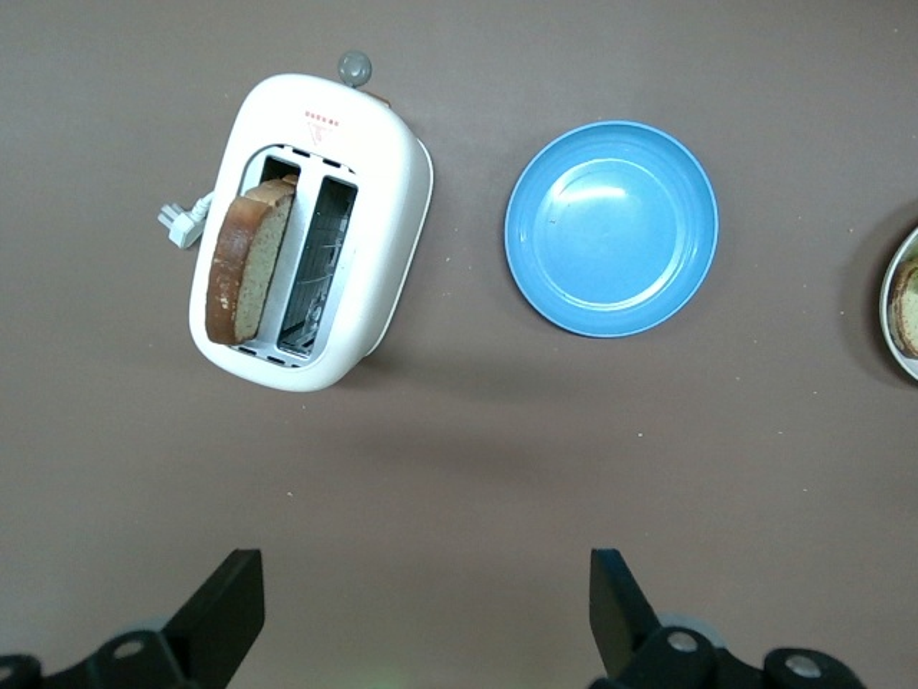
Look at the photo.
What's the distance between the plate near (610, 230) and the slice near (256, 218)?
335mm
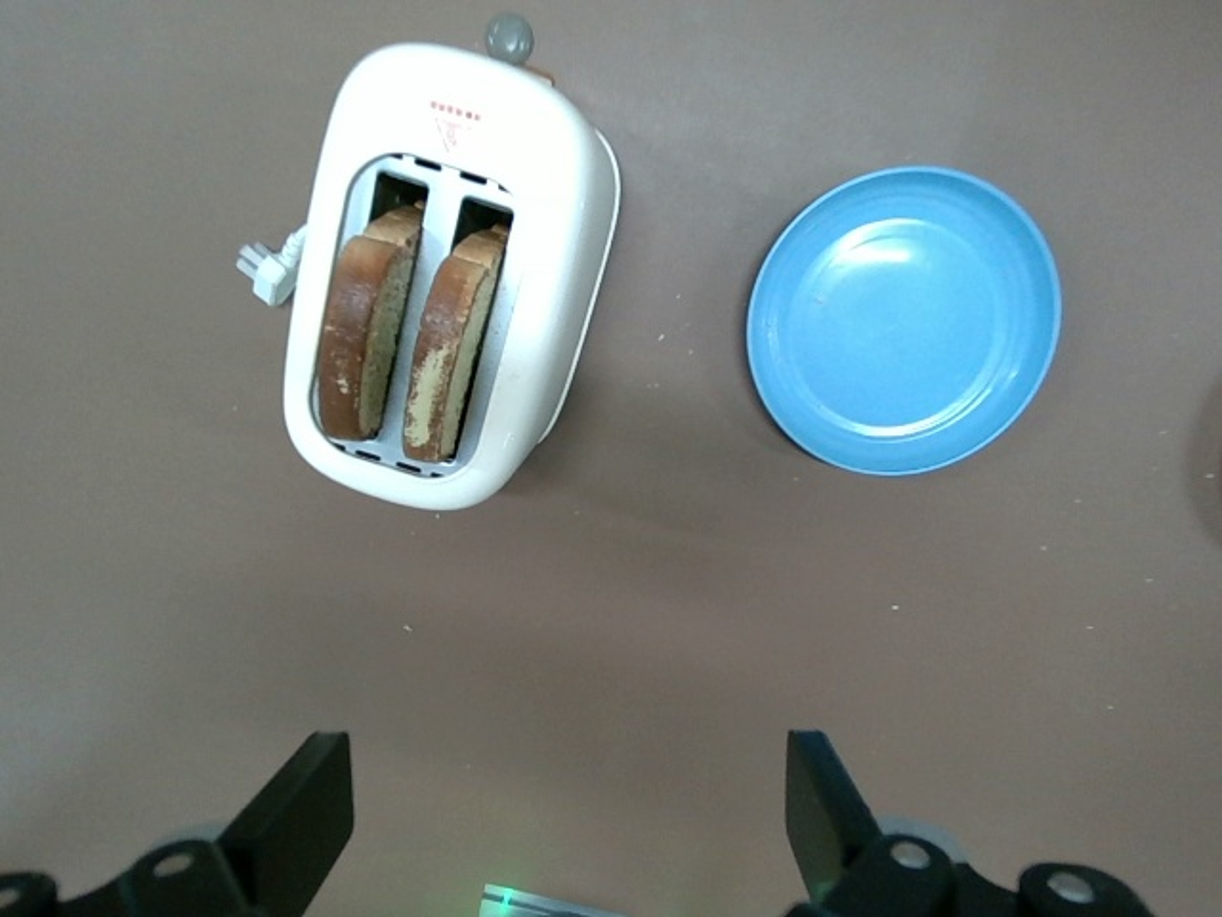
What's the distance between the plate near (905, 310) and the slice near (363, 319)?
351mm
